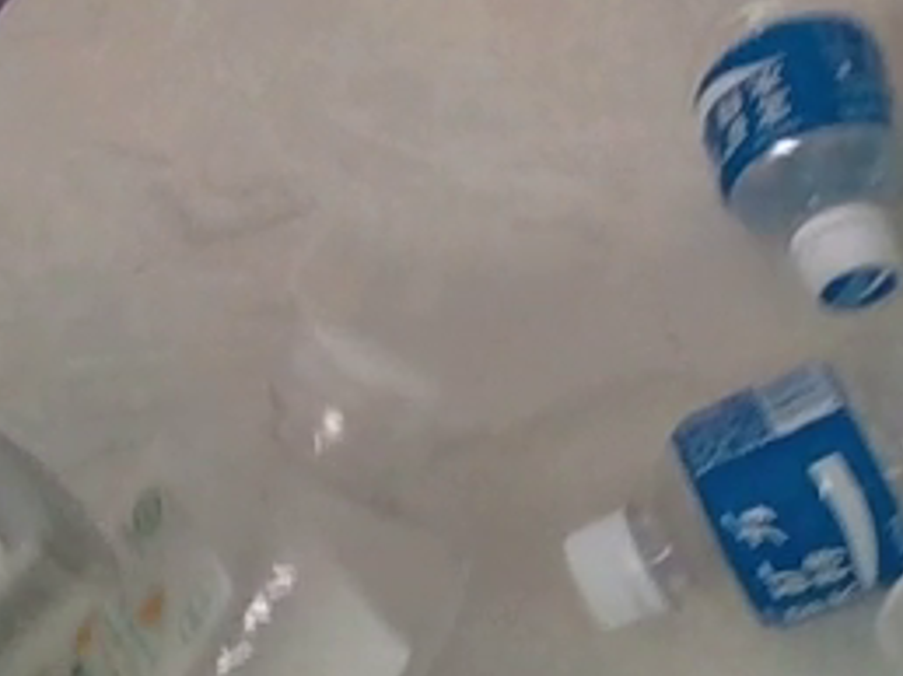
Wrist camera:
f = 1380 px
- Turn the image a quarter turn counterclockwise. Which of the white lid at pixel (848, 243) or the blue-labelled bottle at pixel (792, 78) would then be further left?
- the blue-labelled bottle
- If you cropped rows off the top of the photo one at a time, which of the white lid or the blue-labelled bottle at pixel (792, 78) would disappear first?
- the blue-labelled bottle
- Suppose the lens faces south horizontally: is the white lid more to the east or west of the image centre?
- west
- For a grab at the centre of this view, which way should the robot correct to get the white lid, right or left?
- right
